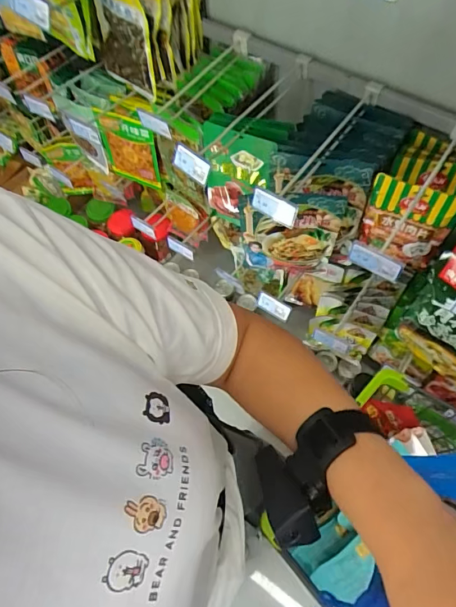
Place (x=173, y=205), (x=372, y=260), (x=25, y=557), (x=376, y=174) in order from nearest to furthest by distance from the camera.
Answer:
(x=25, y=557)
(x=372, y=260)
(x=376, y=174)
(x=173, y=205)

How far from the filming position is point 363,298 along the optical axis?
1050 millimetres

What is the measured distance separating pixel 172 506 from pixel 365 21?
0.944 m

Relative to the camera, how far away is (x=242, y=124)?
2.819 feet

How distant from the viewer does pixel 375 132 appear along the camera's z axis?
841mm

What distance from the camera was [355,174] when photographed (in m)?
0.804

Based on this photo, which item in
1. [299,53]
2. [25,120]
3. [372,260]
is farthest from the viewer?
[25,120]

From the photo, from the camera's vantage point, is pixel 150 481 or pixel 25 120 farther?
pixel 25 120

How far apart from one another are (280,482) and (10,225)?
0.795ft

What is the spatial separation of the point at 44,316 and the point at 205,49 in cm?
106.2

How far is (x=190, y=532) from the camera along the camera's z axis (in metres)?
0.260

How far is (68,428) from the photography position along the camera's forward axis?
0.208m

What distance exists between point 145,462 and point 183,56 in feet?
3.436

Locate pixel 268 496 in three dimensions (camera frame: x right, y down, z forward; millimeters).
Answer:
(29, 137, 304)

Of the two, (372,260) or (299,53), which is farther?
(299,53)

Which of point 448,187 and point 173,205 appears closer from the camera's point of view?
point 448,187

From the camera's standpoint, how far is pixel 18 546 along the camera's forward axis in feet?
0.613

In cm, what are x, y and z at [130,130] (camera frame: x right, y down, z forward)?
(-23.9, -42.3, 104.9)

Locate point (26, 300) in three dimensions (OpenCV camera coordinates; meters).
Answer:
(-0.097, -0.001, 0.207)

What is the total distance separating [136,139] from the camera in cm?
106.3

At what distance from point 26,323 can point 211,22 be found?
1.070 meters

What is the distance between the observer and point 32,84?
125.3cm

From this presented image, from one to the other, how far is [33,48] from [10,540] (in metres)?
1.387
